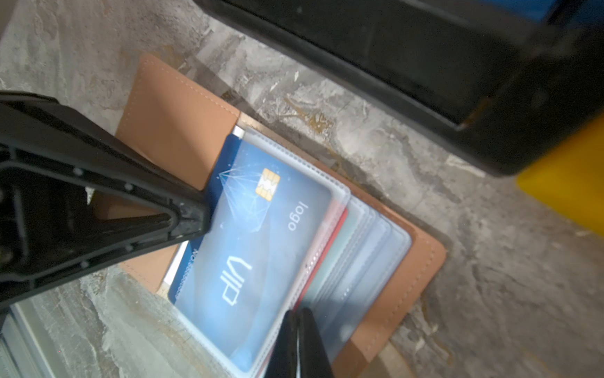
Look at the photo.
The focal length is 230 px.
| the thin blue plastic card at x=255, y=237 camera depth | 9.9 cm. |
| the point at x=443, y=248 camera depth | 8.3 cm. |
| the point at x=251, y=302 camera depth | 10.1 cm. |
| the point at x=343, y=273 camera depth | 8.9 cm. |
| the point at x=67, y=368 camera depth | 17.4 cm. |
